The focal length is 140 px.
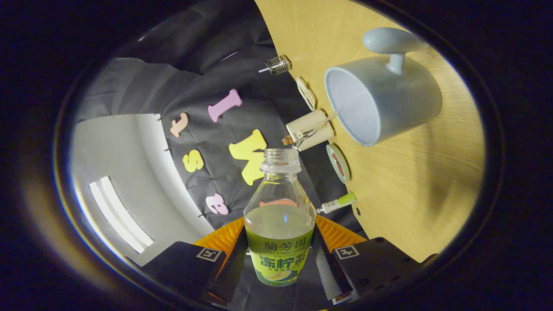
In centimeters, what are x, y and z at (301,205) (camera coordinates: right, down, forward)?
(1.7, 4.3, 10.4)

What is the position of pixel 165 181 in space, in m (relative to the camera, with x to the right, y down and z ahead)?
(-1.354, 0.315, 1.194)

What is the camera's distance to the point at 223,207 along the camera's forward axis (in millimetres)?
1060

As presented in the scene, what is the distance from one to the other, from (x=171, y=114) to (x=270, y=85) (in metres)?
1.011

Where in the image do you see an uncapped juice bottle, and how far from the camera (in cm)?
(279, 224), 9.3 cm

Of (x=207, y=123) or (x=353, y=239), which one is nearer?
(x=353, y=239)

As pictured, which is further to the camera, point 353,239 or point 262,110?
point 262,110

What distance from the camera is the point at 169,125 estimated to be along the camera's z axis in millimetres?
995

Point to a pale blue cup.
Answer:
[382, 97]

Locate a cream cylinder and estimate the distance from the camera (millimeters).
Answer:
(308, 126), 453 millimeters

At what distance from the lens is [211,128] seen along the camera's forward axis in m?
0.904

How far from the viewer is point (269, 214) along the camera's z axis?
0.319ft

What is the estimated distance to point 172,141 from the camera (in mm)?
1022

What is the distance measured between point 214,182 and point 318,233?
1086 mm

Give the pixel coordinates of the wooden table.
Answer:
[410,185]

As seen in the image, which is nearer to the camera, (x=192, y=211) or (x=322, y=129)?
(x=322, y=129)

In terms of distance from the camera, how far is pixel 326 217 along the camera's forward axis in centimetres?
82.0

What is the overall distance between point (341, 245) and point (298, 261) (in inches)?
2.21

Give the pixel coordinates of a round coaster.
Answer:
(338, 163)

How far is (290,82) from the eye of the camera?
0.703 meters

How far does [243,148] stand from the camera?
34.84 inches

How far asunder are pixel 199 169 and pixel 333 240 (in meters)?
1.185
